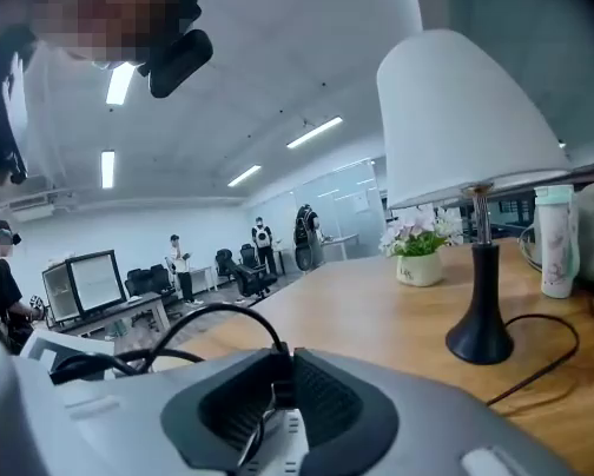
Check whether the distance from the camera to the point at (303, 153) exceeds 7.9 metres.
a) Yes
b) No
b

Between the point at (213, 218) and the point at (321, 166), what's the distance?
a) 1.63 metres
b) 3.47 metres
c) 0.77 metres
b

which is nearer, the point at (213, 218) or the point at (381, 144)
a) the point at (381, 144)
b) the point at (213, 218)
a

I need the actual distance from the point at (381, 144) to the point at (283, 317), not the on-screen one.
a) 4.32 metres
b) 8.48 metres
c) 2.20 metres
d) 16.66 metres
a

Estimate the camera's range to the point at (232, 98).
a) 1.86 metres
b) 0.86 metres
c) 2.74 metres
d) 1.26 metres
c

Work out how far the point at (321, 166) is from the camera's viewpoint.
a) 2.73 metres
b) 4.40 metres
b

